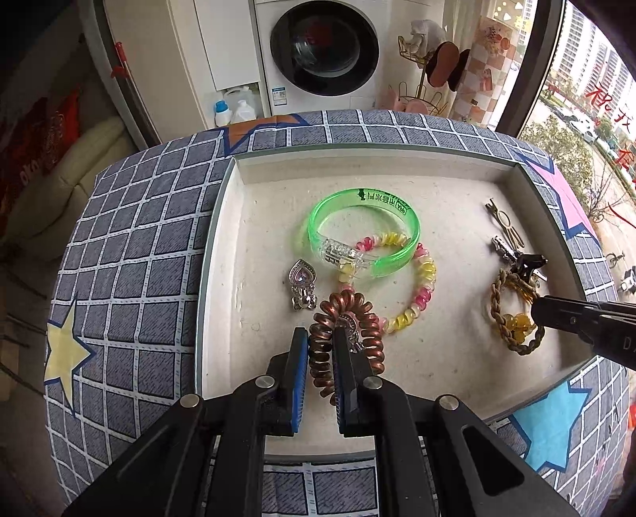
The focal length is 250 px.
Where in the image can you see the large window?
(588, 100)

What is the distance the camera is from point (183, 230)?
190mm

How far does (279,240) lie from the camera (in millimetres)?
177

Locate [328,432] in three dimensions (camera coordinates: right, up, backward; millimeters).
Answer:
(5, -93, -120)

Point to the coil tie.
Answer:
[346,314]

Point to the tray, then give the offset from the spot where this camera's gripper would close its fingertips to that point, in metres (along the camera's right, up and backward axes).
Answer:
(398, 161), offset (0.068, 0.132, -0.063)

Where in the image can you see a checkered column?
(483, 68)

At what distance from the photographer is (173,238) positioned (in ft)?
0.61

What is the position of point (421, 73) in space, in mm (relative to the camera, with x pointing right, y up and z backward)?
(514, 1010, -863)

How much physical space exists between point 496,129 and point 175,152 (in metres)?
1.25

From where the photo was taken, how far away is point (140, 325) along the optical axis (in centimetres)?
15.2

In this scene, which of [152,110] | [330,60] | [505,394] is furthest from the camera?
[330,60]

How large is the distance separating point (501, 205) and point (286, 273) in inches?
8.54

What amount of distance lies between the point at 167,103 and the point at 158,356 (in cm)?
98.7

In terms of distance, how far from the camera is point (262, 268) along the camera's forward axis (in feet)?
0.55

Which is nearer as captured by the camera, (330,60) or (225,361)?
(225,361)

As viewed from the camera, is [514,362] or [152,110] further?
[152,110]

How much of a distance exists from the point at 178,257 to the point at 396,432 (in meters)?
0.19

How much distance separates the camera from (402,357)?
0.449 feet

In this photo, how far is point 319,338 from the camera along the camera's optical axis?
11.0 centimetres

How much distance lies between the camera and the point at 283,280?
163 millimetres

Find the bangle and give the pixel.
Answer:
[364,235]
